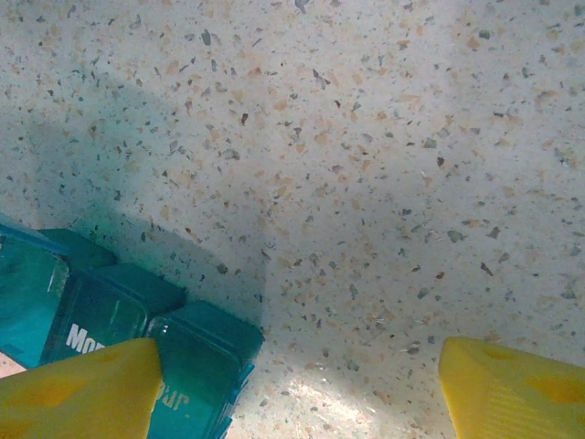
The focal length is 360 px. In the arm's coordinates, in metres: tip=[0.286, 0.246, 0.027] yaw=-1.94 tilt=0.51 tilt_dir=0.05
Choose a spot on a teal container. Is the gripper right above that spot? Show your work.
Teal container: pixel (207, 347)
Spot straight below the gripper: (311, 336)
Error right in the picture ≈ -0.024 m
Error up in the picture ≈ 0.001 m
Picture right, in the arm's axes = (cos(yaw), sin(yaw)) = (cos(-1.94), sin(-1.94)) = (-0.361, -0.933)
Picture up, in the arm's axes = (-sin(yaw), cos(yaw)) = (0.933, -0.361)
Move = error right × picture right + error up × picture up = -0.024 × (-0.361, -0.933) + 0.001 × (0.933, -0.361) = (0.010, 0.022) m
New position = tip + move = (0.286, 0.246) + (0.010, 0.022) = (0.296, 0.268) m
Distance to move = √(0.010² + 0.022²) = 0.024 m
Lined up (within 0.02 m)? 0.024 ≥ 0.02, so no
